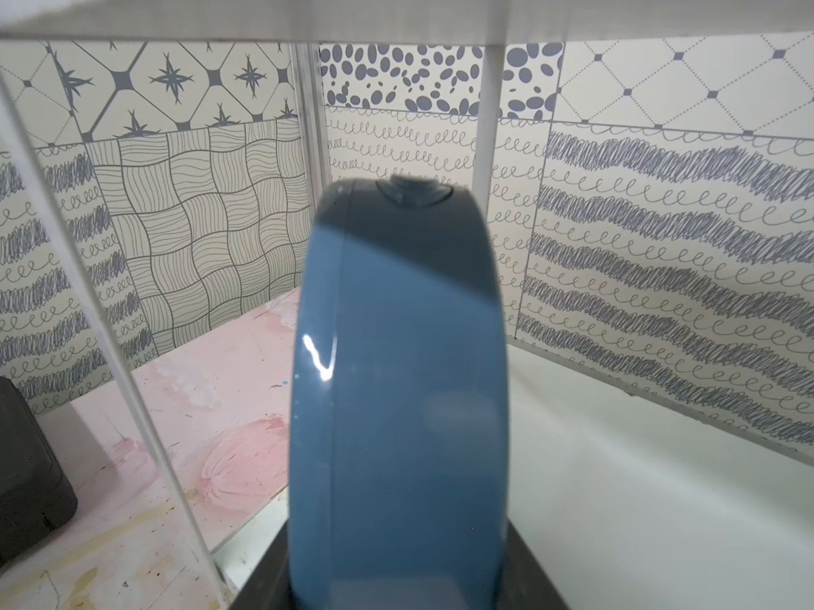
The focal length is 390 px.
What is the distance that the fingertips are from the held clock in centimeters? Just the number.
4.8
